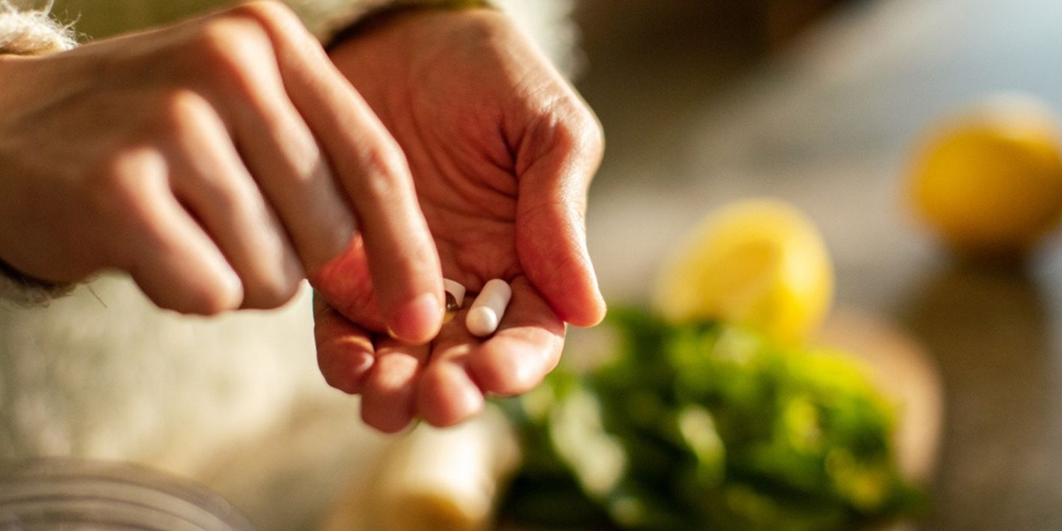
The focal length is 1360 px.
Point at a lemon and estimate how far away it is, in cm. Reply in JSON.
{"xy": [750, 272], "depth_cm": 49.4}
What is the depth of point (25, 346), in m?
0.368
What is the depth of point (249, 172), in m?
0.229
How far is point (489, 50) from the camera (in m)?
0.299
